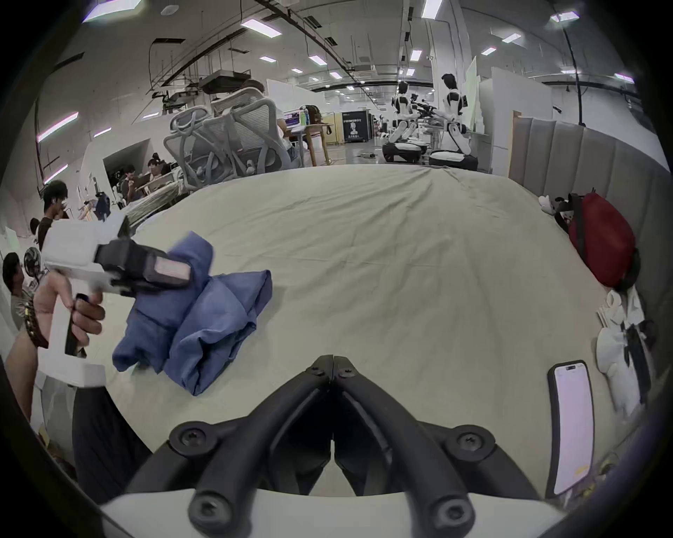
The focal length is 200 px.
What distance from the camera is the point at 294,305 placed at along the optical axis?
246 millimetres

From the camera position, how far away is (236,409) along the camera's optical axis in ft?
0.480

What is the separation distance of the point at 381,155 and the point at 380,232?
402.5cm

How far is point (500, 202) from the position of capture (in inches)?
17.77

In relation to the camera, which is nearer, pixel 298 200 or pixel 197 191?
pixel 298 200

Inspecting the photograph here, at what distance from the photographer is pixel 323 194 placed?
1.853 ft

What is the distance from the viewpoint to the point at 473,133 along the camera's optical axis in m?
2.189

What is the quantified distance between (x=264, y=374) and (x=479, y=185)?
2.732ft

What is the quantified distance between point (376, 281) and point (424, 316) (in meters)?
0.080

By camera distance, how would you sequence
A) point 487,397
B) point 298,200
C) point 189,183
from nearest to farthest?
point 487,397
point 298,200
point 189,183

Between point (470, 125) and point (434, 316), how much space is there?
3.566m

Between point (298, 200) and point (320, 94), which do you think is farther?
point (320, 94)

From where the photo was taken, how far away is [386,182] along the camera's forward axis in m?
0.615

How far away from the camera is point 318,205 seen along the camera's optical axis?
1.621ft

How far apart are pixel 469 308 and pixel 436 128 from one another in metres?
3.753

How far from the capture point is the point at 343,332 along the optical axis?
0.689ft

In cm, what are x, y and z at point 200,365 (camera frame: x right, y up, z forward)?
(-14.7, -10.4, 16.7)

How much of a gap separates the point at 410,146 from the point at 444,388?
12.295ft

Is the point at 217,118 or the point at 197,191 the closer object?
the point at 217,118

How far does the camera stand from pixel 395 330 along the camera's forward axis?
0.204 m

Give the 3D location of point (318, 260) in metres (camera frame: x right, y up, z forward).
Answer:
(-0.028, 0.014, 0.313)

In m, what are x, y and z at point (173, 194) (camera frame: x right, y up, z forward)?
(-1.742, 0.799, 1.564)

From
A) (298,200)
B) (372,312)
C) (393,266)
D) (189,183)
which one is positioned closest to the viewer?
(372,312)
